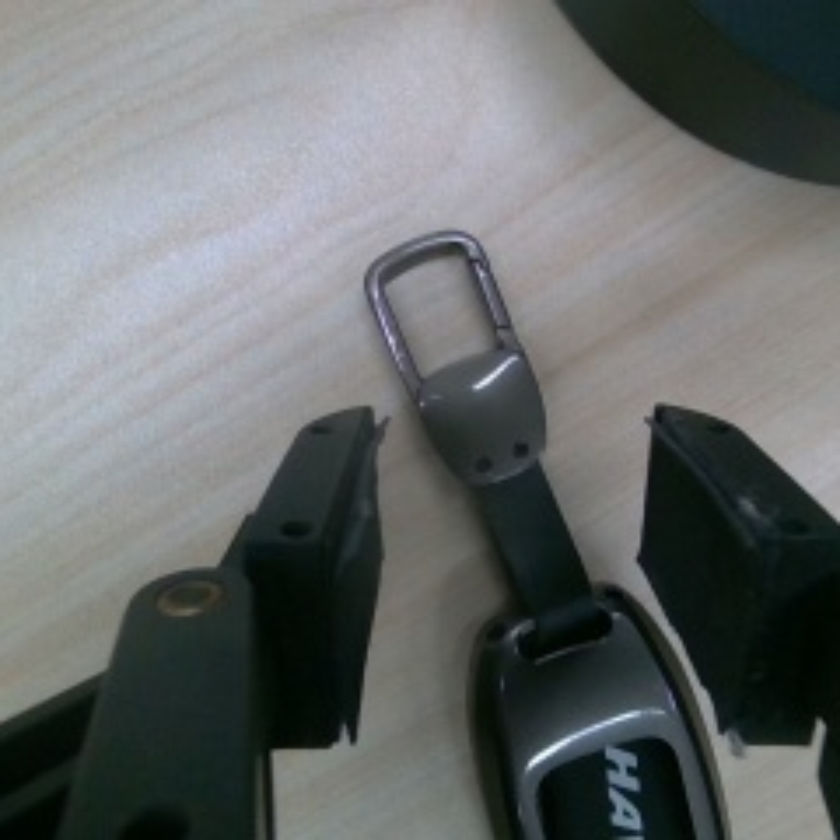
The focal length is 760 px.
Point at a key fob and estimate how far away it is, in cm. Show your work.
Location: (586, 726)
Edges: (481, 761), (694, 704)
Span in the image = sqrt((694 - 481)^2 + (761 - 704)^2) = 220 px
Physical span ≈ 3.6 cm
Depth = focal length * physical span / span in the image = 760 * 3.6 / 220 = 12.4 cm
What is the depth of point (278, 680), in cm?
7.2
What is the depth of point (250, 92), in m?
0.124
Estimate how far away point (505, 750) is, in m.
0.122
